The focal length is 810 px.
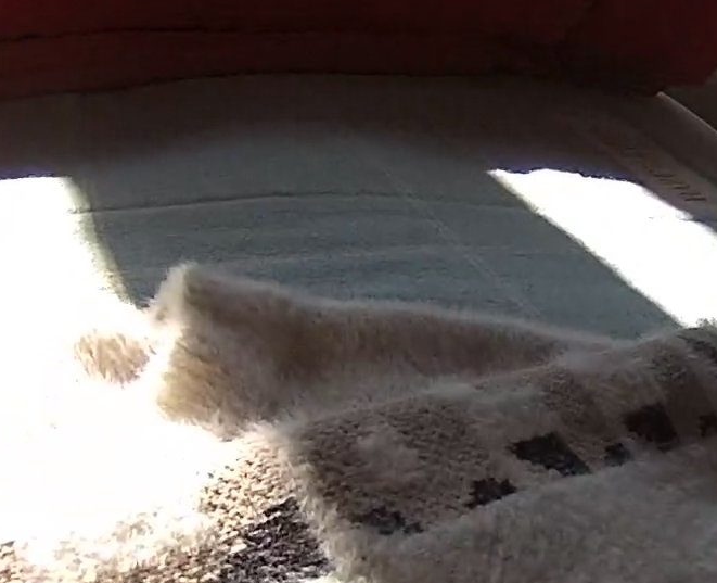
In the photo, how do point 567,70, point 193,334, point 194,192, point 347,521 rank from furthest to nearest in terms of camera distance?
point 567,70, point 194,192, point 193,334, point 347,521

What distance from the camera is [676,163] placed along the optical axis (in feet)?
1.969

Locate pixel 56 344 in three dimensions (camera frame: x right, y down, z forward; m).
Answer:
(-0.098, 0.013, 0.251)

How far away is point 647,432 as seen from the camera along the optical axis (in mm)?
229

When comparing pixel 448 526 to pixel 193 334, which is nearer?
pixel 448 526

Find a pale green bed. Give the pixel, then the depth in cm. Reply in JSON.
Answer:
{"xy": [355, 203], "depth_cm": 40.0}

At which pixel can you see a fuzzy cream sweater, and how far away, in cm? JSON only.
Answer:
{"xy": [572, 550], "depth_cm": 18.3}

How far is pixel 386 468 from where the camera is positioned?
0.194 m

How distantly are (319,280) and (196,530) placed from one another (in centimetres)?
16.7

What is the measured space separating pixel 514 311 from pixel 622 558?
16.5 cm

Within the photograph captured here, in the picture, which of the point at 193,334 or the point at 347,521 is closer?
the point at 347,521

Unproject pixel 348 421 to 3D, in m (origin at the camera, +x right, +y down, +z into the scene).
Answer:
(-0.003, 0.033, 0.206)

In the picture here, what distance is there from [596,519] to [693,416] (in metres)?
0.068

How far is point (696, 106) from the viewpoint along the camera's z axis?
6.348 feet

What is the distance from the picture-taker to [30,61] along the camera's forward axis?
0.475 m

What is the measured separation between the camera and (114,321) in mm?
255

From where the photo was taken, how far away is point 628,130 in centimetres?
64.9

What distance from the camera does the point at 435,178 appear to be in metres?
0.450

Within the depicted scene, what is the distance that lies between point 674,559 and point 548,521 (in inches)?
1.42
